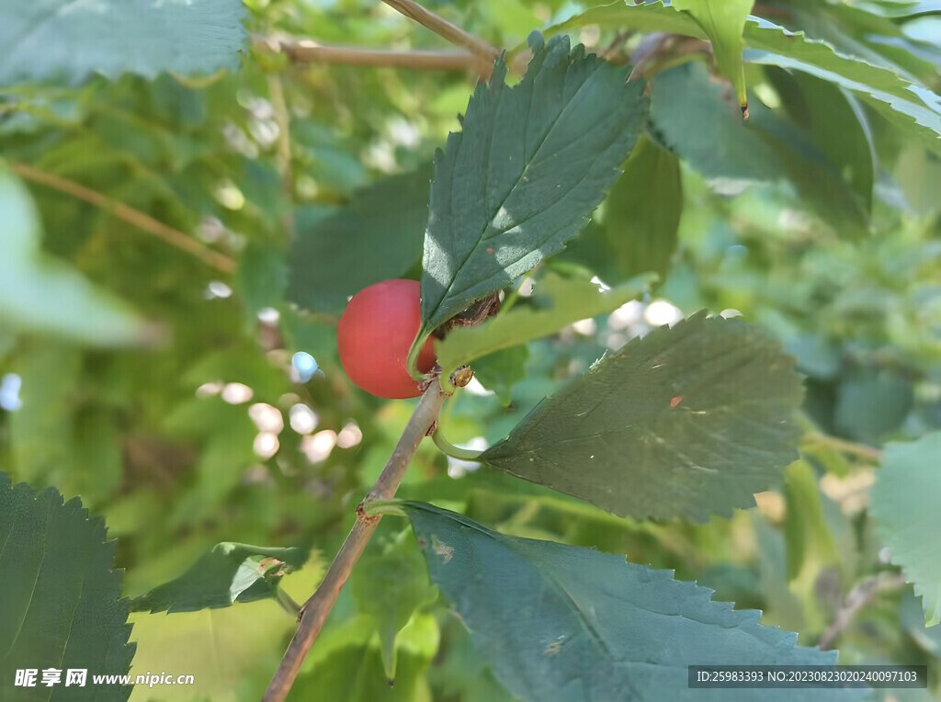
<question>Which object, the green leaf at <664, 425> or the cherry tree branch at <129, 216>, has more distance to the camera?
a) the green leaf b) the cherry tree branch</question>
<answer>b)</answer>
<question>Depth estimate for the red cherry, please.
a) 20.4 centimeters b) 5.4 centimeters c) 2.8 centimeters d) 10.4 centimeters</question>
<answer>d)</answer>
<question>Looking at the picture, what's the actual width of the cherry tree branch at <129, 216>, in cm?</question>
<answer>0.4 centimeters</answer>
